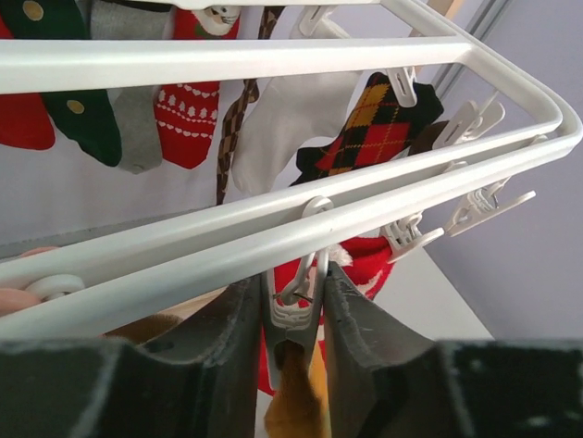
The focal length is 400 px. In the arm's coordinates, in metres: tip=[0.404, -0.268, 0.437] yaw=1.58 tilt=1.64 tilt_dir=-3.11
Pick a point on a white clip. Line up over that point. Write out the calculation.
White clip: pixel (291, 320)
Going straight down, the gripper lands at: (293, 271)
Gap right in the image ~ -0.004 m
Gap up in the image ~ -0.028 m
Image right, in the arm's axes = (cos(yaw), sin(yaw)) = (cos(1.58), sin(1.58)) = (-0.009, 1.000)
Image up, in the arm's axes = (-sin(yaw), cos(yaw)) = (-1.000, -0.009)
Move = gap right * image right + gap up * image up = -0.004 * (-0.009, 1.000) + (-0.028) * (-1.000, -0.009) = (0.028, -0.004) m
Goal = tip + move = (0.404, -0.268) + (0.028, -0.004) = (0.432, -0.272) m
Length of the move = sqrt(0.028**2 + (-0.004)**2) = 0.028 m
Lined up before the move (within 0.02 m)? 0.028 >= 0.02, so no
